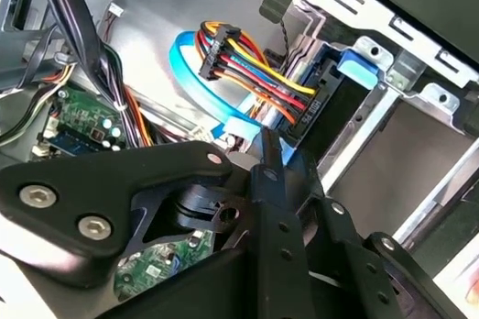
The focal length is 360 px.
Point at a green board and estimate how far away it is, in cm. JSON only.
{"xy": [160, 262], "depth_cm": 36.3}
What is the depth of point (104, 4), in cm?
23.0
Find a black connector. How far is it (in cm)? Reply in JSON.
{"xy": [225, 31], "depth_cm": 15.4}
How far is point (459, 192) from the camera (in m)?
0.15
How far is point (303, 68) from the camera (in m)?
0.16
